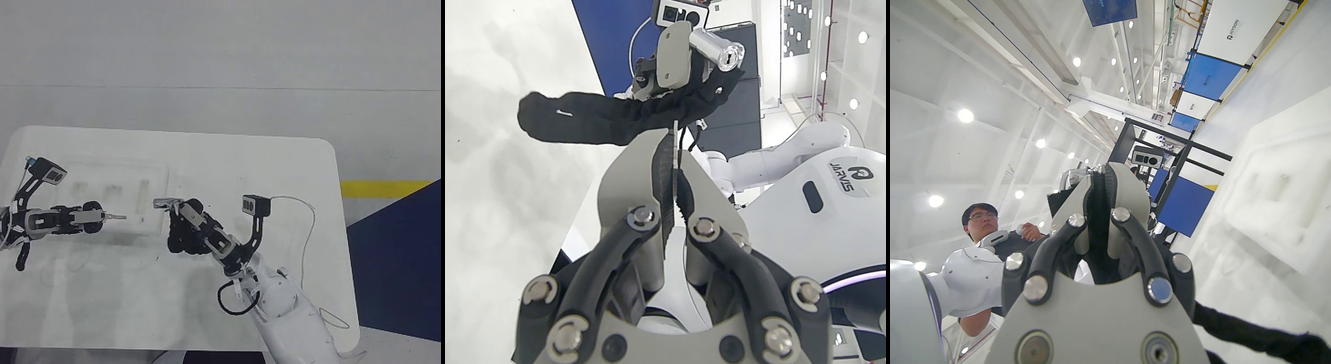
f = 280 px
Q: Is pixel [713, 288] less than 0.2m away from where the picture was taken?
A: Yes.
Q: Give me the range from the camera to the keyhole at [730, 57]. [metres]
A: 0.208m.
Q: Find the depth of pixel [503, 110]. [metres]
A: 0.367m.
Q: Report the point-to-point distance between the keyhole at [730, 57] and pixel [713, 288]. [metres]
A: 0.181m.
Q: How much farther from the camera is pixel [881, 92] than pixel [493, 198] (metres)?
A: 4.491m.
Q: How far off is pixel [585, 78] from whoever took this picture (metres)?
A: 0.615m.
